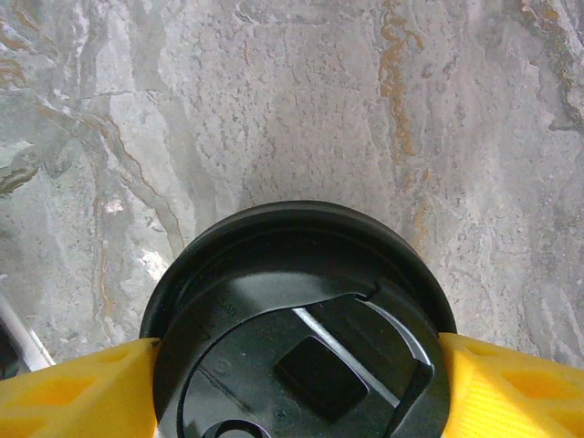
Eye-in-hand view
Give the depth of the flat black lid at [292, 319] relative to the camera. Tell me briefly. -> Looks like 8.0 cm.
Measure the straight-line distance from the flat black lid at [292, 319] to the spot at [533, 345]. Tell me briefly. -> Roughly 14.7 cm.
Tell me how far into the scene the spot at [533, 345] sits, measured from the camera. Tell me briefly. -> Maybe 16.6 cm.
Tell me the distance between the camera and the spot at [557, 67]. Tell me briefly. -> Depth: 16.3 cm.
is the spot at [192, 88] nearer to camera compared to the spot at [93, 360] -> no
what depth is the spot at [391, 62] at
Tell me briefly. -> About 16.2 cm.
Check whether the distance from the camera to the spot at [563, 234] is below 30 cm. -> yes
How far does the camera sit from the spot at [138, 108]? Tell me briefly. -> Roughly 16.0 cm.
